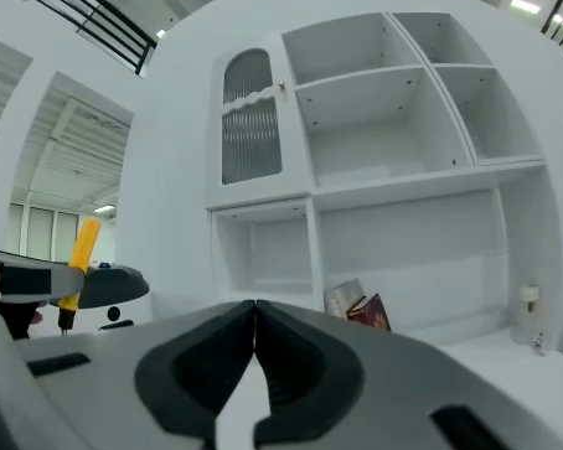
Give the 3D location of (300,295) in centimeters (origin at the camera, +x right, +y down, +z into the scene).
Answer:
(5.4, 19.0, 49.5)

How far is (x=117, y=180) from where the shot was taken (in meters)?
2.980

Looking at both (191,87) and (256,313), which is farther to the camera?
(191,87)

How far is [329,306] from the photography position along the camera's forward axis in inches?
19.28

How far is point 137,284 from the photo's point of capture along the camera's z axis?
0.639 m

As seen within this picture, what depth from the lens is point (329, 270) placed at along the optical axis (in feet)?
2.156

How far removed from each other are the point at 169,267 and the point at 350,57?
4.433 feet

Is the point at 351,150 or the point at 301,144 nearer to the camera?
the point at 301,144

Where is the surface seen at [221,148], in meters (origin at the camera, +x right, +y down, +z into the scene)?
(-0.179, -0.233, 0.516)

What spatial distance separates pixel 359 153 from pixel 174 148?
3.306 feet

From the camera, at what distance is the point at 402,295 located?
0.577m

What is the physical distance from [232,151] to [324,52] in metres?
0.611

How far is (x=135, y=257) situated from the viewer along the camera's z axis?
100.0 cm

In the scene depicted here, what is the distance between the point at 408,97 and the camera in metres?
0.501

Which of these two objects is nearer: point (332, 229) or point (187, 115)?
point (332, 229)

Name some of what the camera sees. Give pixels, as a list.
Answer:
- screwdriver [79, 262]

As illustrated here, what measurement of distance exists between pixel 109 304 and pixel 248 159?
0.710 metres

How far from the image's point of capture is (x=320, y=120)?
0.629m
